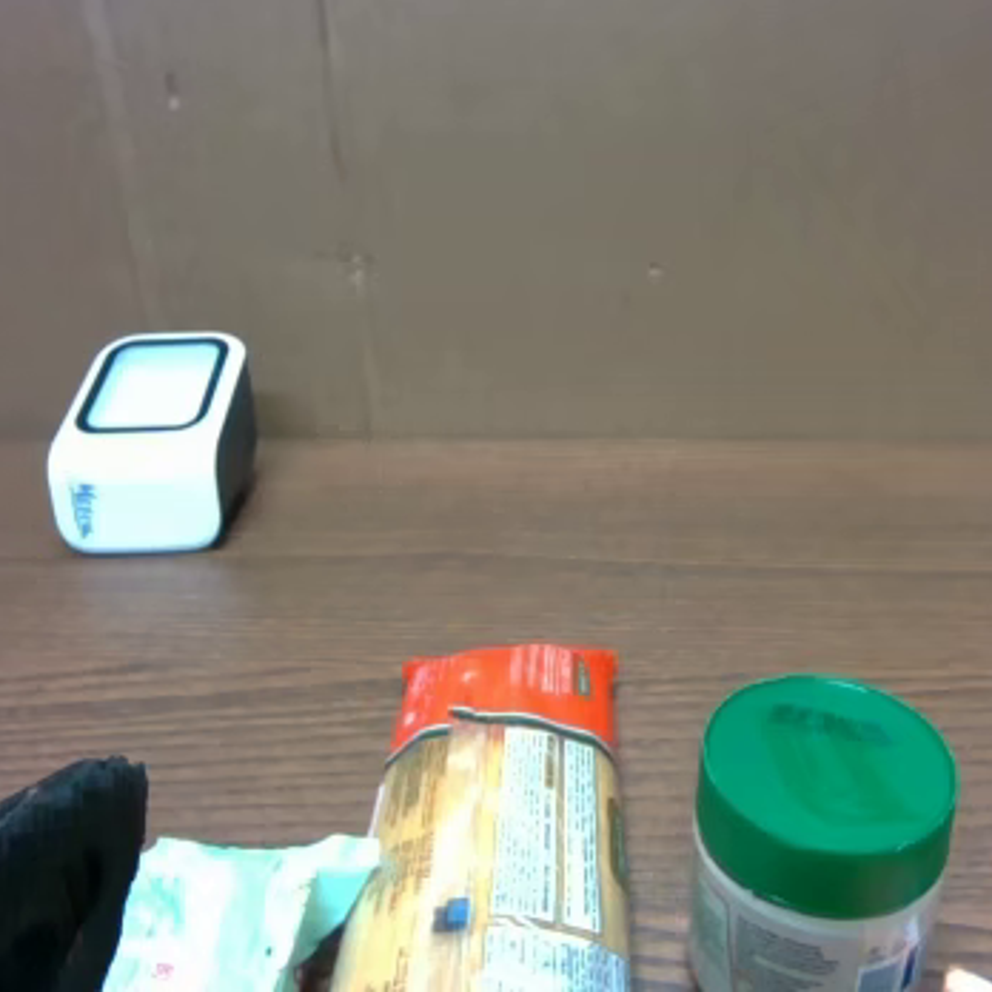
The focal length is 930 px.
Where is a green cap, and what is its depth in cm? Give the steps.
Pixel: (828, 773)
Endpoints: (700, 777), (954, 817)
Size in the image = √((954 - 700)² + (817 - 777)²) = 257 px
True size ≈ 6.1 cm
Distance = focal length × true size / size in the image = 930 × 6.1 / 257 = 22.1 cm
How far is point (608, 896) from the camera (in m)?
0.272
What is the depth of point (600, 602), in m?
0.455
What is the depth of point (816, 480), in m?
0.571
